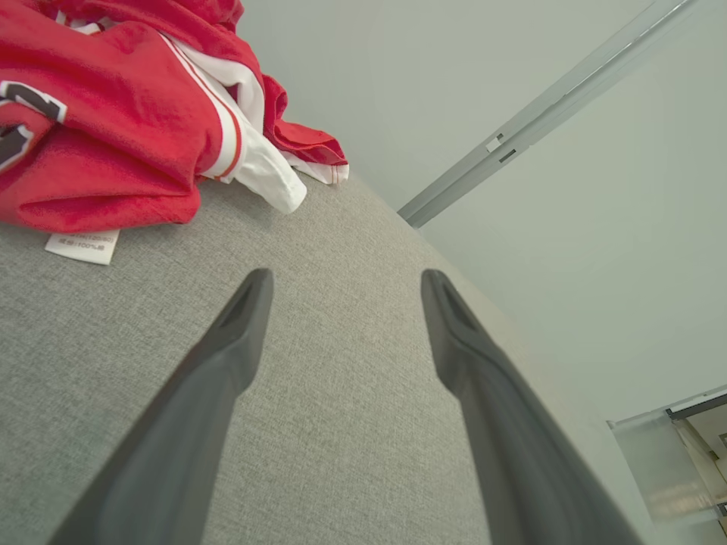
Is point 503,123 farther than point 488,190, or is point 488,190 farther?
point 488,190

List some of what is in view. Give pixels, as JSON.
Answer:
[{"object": "glass pane", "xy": [653, 469]}]

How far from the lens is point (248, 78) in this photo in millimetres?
220

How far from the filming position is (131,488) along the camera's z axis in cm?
5.2

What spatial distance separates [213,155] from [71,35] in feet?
0.26

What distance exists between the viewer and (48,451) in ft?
0.41

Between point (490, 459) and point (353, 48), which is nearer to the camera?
point (490, 459)

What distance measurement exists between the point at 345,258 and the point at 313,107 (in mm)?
512

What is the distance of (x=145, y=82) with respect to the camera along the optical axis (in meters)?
0.16

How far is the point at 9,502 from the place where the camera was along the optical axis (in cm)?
11.2

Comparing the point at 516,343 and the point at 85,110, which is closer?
the point at 85,110

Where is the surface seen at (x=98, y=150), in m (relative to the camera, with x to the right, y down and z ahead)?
(-0.117, -0.054, 0.151)

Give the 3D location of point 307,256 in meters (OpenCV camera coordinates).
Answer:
(-0.041, -0.013, 0.275)

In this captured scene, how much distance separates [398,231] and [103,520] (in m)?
0.40

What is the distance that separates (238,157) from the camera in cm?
20.1

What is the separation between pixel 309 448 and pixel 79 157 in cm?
17.9

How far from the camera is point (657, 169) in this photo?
74.4 cm

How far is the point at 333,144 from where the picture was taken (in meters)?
0.33
